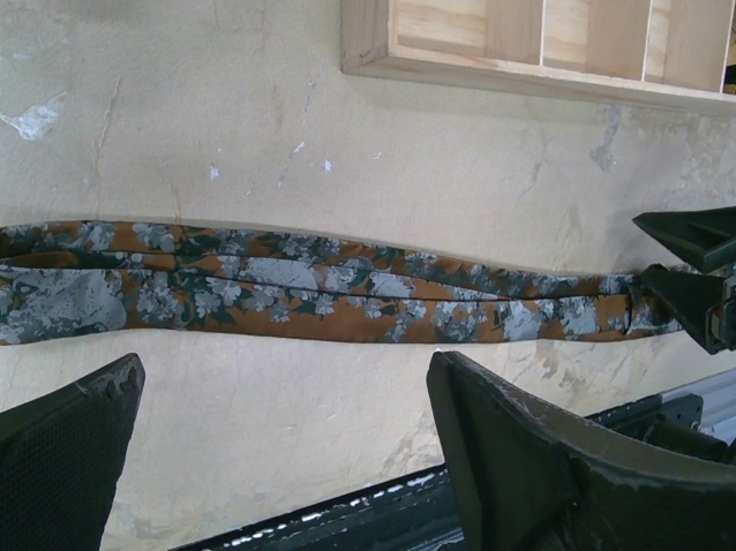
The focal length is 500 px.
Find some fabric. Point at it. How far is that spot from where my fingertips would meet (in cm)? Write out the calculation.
Where the fingertips would meet: at (295, 363), depth ≈ 14.8 cm
Fabric: at (81, 277), depth ≈ 21.8 cm
Forward = object depth - fingertip depth = 21.8 - 14.8 = 7.0 cm
Right of the fingertips ≈ -9.8 cm
Down from the fingertips ≈ -2.6 cm
Straight-line distance = sqrt(forward^2 + right^2 + down^2) = sqrt(7.0^2 + (-9.8)^2 + (-2.6)^2) = 12.3 cm
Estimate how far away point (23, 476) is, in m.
0.09
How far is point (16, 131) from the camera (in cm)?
22.6
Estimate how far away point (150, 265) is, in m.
0.26
